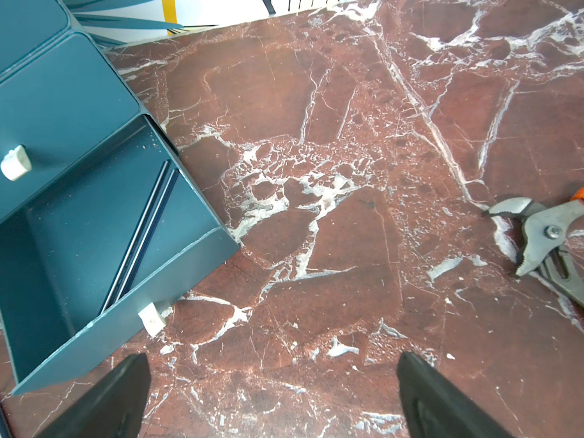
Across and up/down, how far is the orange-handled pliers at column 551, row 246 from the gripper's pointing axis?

22.7 cm to the right, 2.7 cm down.

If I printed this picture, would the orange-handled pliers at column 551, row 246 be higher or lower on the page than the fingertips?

Higher.

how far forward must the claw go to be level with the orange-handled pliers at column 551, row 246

Roughly 12.0 cm.

